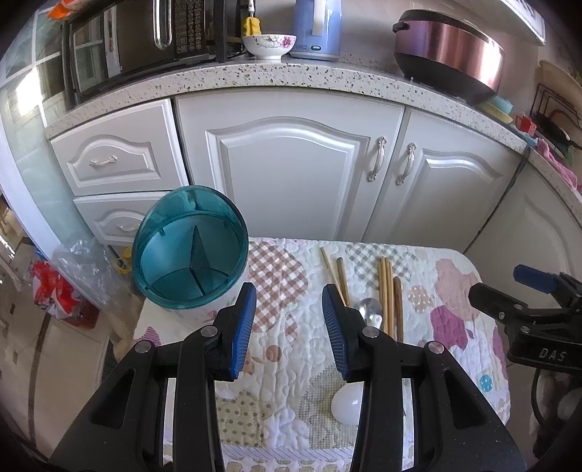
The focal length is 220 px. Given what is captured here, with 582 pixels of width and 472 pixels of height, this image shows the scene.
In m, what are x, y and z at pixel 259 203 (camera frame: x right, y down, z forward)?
(-0.067, -0.081, 0.522)

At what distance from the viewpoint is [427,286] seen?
0.310 meters

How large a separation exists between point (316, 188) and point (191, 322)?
1.209ft

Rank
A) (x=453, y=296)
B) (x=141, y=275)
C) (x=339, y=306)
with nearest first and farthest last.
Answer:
(x=339, y=306)
(x=141, y=275)
(x=453, y=296)

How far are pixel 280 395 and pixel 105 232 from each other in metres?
0.715

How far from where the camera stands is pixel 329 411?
193 mm

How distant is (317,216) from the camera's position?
1.797 ft

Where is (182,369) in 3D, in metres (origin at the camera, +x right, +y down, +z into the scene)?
(-0.034, 0.042, 0.057)

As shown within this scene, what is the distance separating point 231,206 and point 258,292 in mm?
136

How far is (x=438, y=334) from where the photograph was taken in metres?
0.253

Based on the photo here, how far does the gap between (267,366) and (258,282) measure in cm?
12.0

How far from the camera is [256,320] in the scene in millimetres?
271

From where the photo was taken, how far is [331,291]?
0.109 m

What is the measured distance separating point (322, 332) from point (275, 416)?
0.399ft

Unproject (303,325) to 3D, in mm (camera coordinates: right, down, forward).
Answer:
(20, 112, 270)

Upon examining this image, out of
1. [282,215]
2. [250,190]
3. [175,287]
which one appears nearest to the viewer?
[175,287]

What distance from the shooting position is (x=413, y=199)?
1.611 feet

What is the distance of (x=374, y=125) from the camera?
1.195 ft

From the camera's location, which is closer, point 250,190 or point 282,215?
point 250,190

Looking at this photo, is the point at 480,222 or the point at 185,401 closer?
the point at 185,401

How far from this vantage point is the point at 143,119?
0.328m

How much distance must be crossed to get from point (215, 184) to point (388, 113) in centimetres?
39.7

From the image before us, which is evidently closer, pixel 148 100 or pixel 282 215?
pixel 148 100
